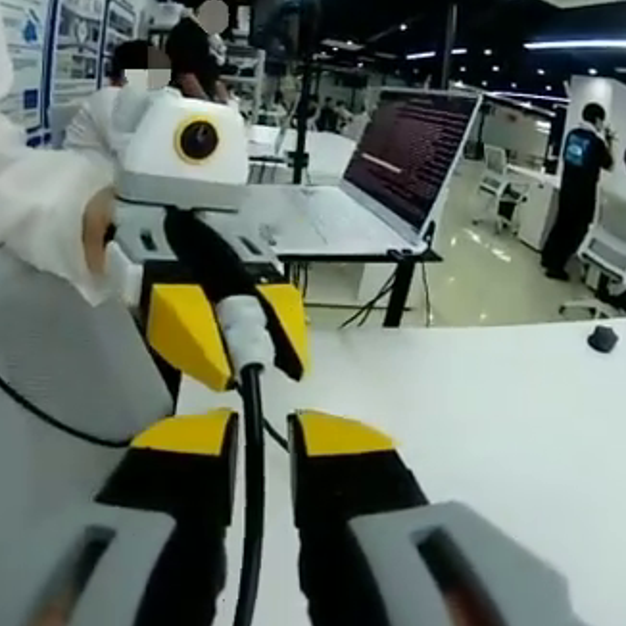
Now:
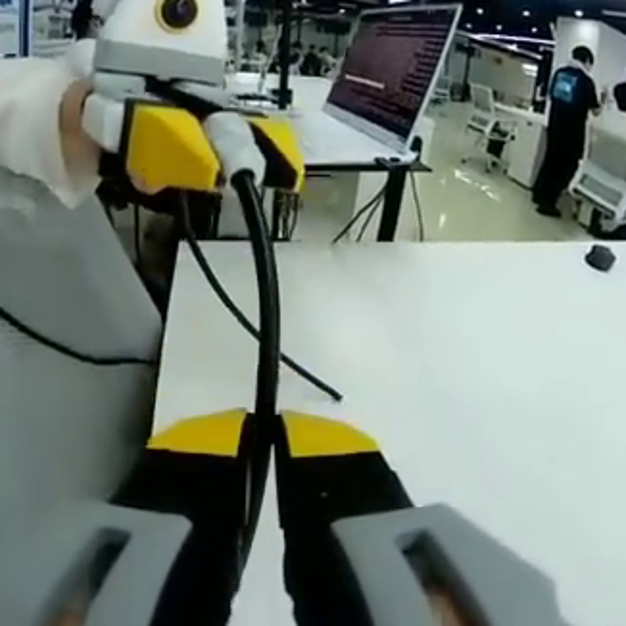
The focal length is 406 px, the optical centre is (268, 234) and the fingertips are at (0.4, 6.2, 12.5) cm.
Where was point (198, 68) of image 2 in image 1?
[218, 195]
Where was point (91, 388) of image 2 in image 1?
[104, 468]
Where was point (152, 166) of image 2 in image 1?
[167, 349]
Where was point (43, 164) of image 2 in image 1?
[66, 263]
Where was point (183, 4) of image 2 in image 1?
[203, 133]
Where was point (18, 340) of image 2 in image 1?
[38, 426]
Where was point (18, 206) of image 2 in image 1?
[40, 296]
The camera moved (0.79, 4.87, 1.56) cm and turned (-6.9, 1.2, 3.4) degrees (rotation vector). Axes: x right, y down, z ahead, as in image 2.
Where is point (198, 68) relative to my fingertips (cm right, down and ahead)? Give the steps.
Match in image 1: (218, 195)
Lens distortion: too large to triangulate
Estimated depth ~ 22.8 cm
Right of the camera ~ -4.2 cm
Down from the camera ~ -10.0 cm
From the fingertips = (right, down, depth) - fingertips = (-4.2, -10.0, 22.8) - (0.4, 6.2, 12.5) = (-4.6, -16.2, 10.3) cm
Between the fingers? no
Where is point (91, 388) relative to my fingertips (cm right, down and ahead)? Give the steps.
Match in image 1: (104, 468)
Lens distortion: too large to triangulate
Estimated depth ~ 28.6 cm
Right of the camera ~ -14.3 cm
Down from the camera ~ 12.4 cm
From the fingertips = (right, down, depth) - fingertips = (-14.3, 12.4, 28.6) - (0.4, 6.2, 12.5) = (-14.7, 6.2, 16.1) cm
Between the fingers? no
